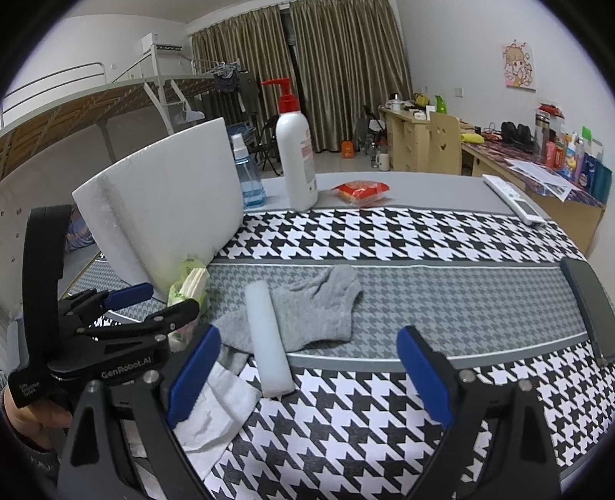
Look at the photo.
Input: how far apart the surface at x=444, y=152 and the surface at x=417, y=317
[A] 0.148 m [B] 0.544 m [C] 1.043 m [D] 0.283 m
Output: C
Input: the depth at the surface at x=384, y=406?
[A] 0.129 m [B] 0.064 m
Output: A
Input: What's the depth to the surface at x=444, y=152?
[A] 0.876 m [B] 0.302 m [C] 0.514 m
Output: A
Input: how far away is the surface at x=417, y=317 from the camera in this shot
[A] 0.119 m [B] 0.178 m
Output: B
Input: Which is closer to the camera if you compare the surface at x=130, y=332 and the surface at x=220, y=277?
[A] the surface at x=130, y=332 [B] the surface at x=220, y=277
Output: A
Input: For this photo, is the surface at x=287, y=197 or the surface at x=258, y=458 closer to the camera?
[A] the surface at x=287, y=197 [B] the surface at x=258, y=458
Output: B
